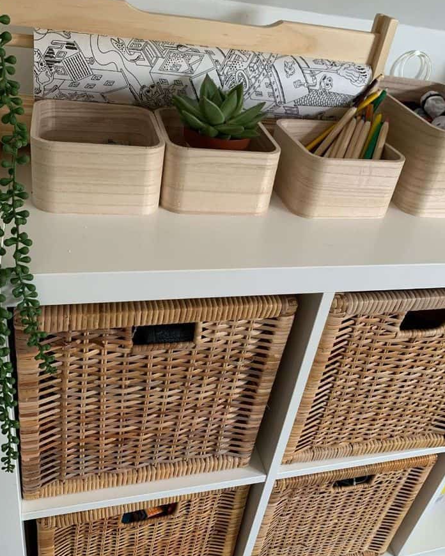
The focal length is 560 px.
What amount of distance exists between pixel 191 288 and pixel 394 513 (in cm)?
79

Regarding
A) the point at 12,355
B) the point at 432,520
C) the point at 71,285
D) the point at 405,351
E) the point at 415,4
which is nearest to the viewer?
the point at 71,285

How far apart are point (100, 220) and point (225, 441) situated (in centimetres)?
41

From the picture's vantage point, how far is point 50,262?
2.07 ft

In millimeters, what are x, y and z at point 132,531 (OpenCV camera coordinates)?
(-153, 430, 955)

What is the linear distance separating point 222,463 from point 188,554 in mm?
267

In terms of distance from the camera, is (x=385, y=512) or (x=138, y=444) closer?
(x=138, y=444)

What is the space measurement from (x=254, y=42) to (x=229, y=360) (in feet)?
1.74

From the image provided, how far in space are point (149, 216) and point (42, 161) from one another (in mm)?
154

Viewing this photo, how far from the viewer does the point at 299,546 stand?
1.14 meters

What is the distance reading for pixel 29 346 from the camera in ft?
2.18

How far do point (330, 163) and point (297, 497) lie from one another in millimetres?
618

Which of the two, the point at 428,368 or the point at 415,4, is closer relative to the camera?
the point at 428,368

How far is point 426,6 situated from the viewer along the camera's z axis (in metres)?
1.10

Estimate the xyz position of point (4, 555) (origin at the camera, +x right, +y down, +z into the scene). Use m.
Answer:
(-0.33, 0.41, 0.84)

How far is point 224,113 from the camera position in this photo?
0.78 meters

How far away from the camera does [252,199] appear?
786 mm

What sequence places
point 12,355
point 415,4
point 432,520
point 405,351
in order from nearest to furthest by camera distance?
point 12,355
point 405,351
point 415,4
point 432,520

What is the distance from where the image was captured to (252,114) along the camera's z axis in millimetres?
800

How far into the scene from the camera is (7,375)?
0.70 m

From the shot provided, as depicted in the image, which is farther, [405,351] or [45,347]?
[405,351]

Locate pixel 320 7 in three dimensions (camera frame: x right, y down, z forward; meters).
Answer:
(0.19, -0.52, 1.07)

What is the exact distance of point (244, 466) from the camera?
3.06 ft
